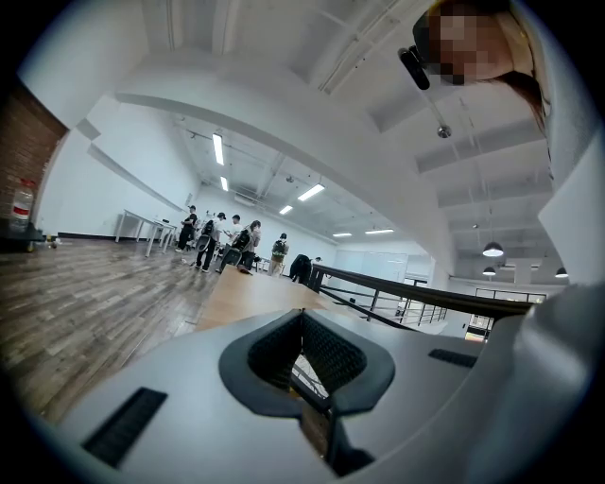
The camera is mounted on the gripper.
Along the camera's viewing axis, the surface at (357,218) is 6.273m out.
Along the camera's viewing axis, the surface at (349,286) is 5.229m out.
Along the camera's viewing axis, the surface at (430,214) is 3.217m out.
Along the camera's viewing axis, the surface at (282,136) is 1.498m out.
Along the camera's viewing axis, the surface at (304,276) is 3.277m out.
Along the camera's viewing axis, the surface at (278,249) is 4.000m out.
